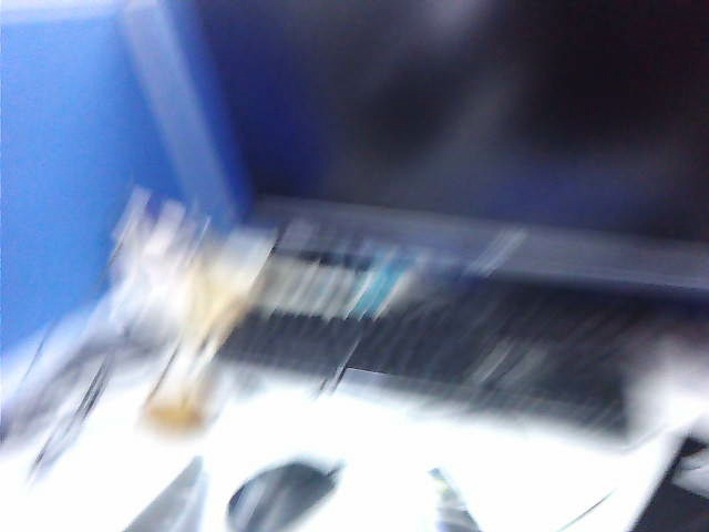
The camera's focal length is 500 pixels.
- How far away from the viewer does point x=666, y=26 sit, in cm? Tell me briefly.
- Point x=666, y=26 lies at roughly 32.5 cm from the camera.
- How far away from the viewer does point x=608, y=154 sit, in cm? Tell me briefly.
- Point x=608, y=154 lies at roughly 37.9 cm from the camera.
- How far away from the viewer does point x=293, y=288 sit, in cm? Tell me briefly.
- Point x=293, y=288 lies at roughly 66.9 cm from the camera.
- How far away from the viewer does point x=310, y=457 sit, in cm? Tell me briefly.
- Point x=310, y=457 lies at roughly 45.2 cm from the camera.
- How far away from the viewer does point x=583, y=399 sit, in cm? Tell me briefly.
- Point x=583, y=399 lies at roughly 41.7 cm from the camera.
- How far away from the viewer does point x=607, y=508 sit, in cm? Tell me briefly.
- Point x=607, y=508 lies at roughly 36.9 cm from the camera.
